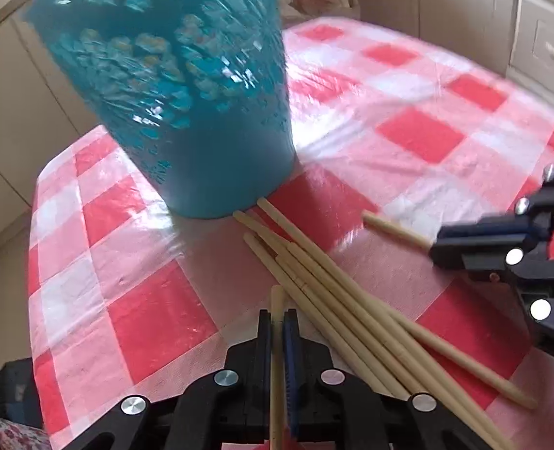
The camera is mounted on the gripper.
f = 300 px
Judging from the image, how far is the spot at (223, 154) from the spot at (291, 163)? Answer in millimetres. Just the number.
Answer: 60
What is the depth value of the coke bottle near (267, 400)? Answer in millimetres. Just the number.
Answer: No coke bottle in this image.
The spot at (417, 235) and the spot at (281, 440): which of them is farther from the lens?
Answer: spot at (417, 235)
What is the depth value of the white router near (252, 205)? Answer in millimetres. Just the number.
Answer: No white router in view.
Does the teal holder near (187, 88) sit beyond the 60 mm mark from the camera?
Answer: Yes.
